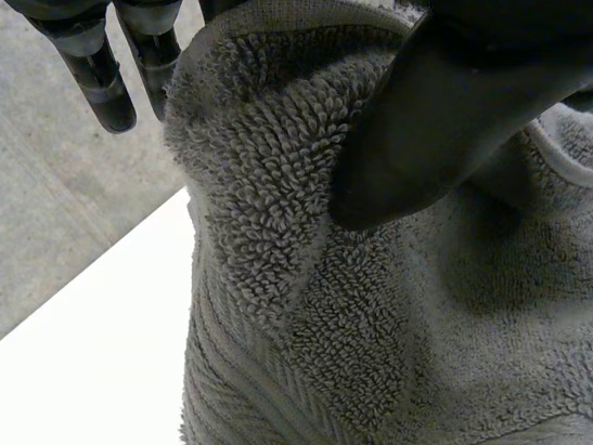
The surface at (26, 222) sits 62 centimetres from the camera.
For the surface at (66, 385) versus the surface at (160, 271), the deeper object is the surface at (160, 271).
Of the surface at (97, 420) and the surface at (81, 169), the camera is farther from the surface at (81, 169).
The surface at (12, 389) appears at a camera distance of 47 centimetres.
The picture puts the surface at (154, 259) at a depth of 58 centimetres.
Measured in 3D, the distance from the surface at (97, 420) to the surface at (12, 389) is 17 centimetres.
